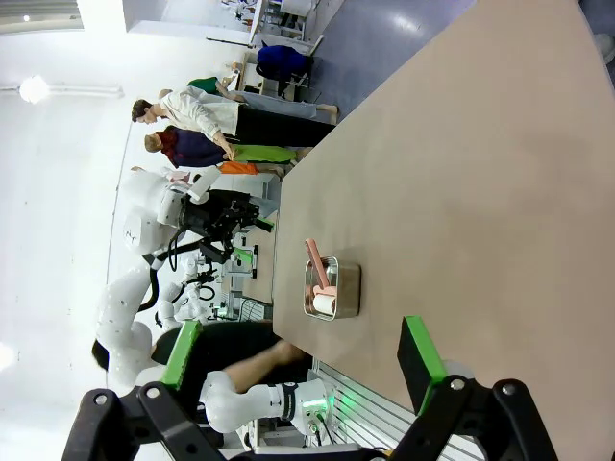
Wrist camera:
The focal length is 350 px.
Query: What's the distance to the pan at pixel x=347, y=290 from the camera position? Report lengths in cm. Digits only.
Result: 64.8
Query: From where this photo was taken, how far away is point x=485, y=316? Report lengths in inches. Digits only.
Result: 14.7
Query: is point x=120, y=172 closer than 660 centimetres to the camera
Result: Yep
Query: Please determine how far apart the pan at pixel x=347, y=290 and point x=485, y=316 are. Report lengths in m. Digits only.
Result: 0.307
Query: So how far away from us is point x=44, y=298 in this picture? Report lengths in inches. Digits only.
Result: 148.2
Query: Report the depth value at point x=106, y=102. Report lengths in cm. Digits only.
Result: 437.6
